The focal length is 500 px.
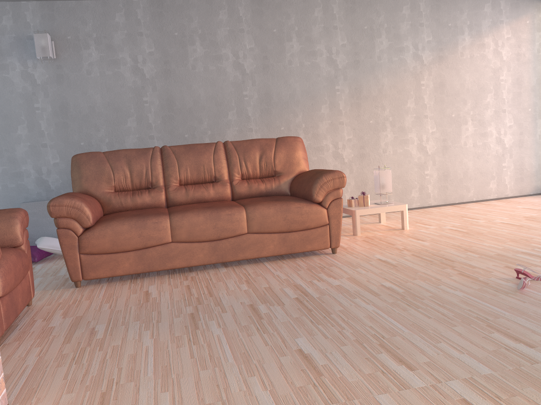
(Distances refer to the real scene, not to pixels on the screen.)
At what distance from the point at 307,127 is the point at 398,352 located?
3.80 meters

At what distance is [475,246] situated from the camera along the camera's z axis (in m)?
3.76

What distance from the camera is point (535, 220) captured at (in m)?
4.59

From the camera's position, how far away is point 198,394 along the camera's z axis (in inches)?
70.6

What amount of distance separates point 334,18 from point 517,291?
3.84 m

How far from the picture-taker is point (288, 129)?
5.49 metres

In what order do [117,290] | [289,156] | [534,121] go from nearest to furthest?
[117,290]
[289,156]
[534,121]

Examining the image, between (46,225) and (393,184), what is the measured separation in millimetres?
3797

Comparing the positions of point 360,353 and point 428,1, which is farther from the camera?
point 428,1

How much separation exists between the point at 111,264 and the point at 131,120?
2086 millimetres

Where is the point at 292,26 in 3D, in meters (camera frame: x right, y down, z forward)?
(0.24, -1.91, 5.40)

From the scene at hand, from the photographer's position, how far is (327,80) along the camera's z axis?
18.2 ft

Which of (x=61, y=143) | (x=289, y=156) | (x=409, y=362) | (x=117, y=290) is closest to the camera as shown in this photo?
(x=409, y=362)

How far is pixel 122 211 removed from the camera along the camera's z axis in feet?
13.3

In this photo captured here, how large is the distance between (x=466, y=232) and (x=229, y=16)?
10.6 feet

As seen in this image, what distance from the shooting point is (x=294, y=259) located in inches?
150

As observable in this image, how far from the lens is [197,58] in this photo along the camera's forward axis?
520 cm

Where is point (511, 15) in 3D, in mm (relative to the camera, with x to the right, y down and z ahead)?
(2884, -2242, 5985)

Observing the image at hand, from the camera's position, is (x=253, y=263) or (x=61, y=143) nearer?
(x=253, y=263)

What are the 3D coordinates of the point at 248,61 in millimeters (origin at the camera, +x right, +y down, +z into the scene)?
(-240, -1516, 5322)

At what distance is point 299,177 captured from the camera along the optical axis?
170 inches

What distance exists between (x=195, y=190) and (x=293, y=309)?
1835 millimetres
